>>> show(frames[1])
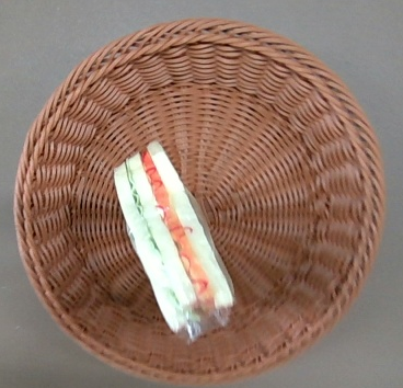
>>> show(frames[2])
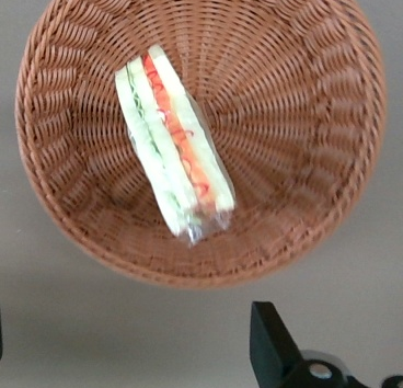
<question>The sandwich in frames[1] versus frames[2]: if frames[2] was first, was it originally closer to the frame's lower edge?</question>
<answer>no</answer>
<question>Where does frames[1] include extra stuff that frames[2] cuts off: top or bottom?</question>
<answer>top</answer>
